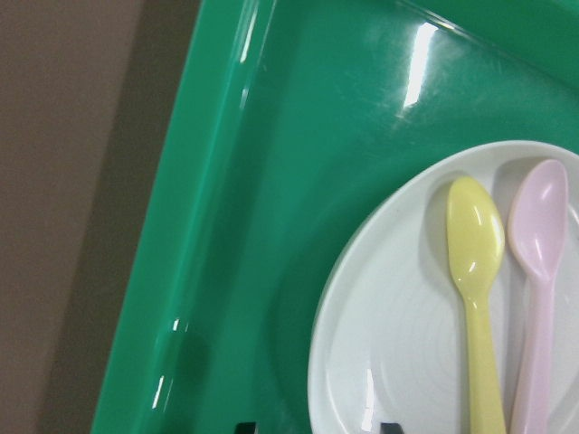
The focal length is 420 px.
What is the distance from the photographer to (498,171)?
198 mm

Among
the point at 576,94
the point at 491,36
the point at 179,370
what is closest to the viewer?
the point at 179,370

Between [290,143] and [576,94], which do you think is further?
[576,94]

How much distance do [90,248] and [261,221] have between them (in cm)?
6.3

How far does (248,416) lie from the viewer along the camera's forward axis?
0.178 meters

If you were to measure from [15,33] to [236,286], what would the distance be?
0.116m

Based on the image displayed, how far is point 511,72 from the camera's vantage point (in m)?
0.197

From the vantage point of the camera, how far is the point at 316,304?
18.1cm

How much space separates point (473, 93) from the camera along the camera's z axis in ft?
0.631

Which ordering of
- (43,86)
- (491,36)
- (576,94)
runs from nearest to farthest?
(43,86) < (491,36) < (576,94)

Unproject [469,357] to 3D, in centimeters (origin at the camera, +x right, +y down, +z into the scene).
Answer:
(8.8, 6.8, 20.6)

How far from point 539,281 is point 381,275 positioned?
0.282 feet

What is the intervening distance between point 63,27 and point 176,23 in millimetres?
37

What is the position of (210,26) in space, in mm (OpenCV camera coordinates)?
(-24, -58, 127)

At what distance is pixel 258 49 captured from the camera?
161 mm

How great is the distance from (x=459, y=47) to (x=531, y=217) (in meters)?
0.087

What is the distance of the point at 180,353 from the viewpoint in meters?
0.166

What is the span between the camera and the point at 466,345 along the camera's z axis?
206 mm

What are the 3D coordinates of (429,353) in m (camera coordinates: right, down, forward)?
(0.066, 0.064, 0.200)

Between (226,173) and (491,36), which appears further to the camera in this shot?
(491,36)

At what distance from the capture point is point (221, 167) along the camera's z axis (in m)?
0.162

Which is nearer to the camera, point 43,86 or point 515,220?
point 43,86

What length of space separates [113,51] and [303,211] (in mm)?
91
